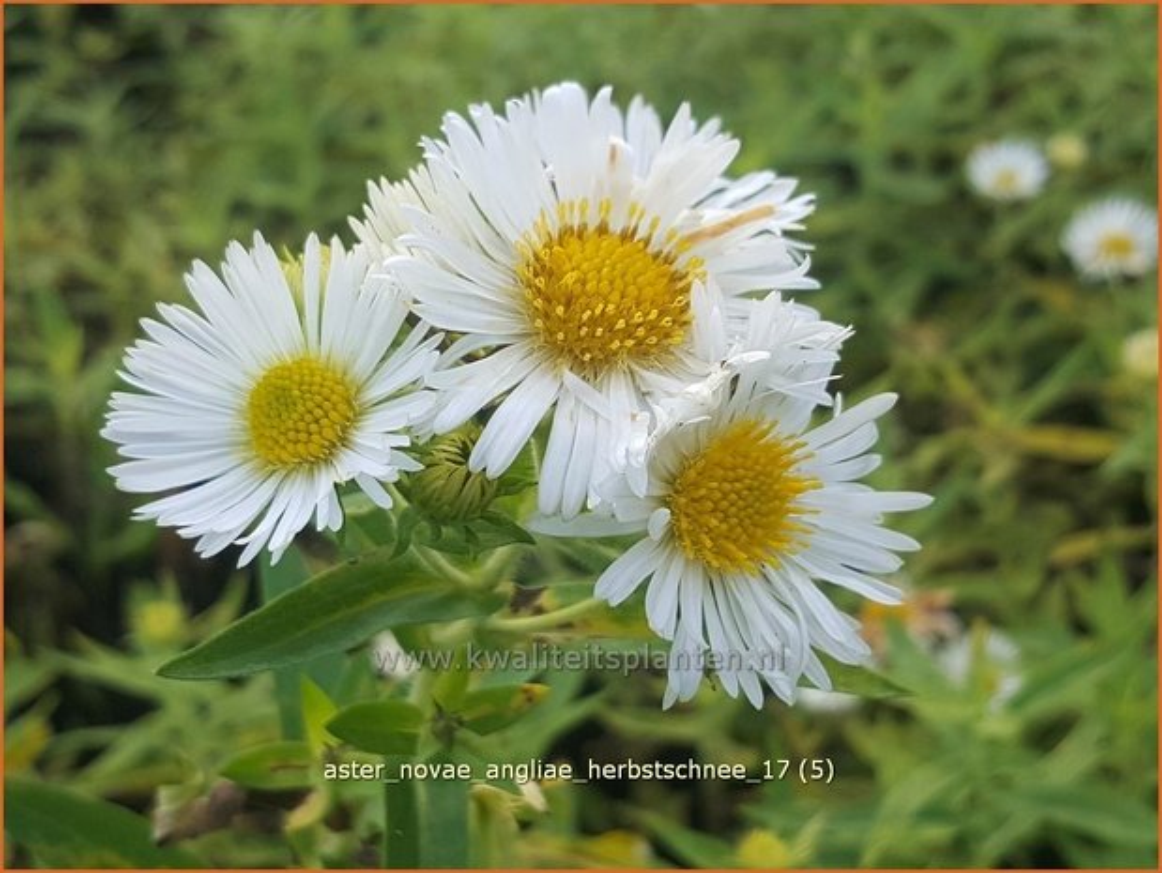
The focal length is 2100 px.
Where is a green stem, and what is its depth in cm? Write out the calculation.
Pixel: (545, 618)
Opposite edges: (485, 626), (603, 605)
Apparent size = √((603 − 485)² + (626 − 605)²) = 120 px
Actual size ≈ 1.0 cm
Distance from the camera = focal length × actual size ÷ apparent size = 2100 × 1.0 ÷ 120 = 17.5 cm
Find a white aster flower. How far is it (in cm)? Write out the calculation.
Pixel: (579, 267)
Opposite edges: (432, 376), (770, 173)
Apparent size = √((770 − 432)² + (376 − 173)²) = 394 px
Actual size ≈ 3.2 cm
Distance from the camera = focal length × actual size ÷ apparent size = 2100 × 3.2 ÷ 394 = 17.1 cm
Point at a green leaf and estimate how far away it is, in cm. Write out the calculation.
Pixel: (327, 618)
Opposite edges: (158, 671), (492, 596)
Apparent size = √((492 − 158)² + (671 − 596)²) = 342 px
Actual size ≈ 2.7 cm
Distance from the camera = focal length × actual size ÷ apparent size = 2100 × 2.7 ÷ 342 = 16.6 cm
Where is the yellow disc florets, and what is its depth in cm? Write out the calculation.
Pixel: (605, 290)
Opposite edges: (520, 248), (688, 331)
Apparent size = √((688 − 520)² + (331 − 248)²) = 187 px
Actual size ≈ 1.5 cm
Distance from the camera = focal length × actual size ÷ apparent size = 2100 × 1.5 ÷ 187 = 16.8 cm
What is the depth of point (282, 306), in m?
0.169
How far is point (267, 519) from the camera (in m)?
0.161
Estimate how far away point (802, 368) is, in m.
0.163
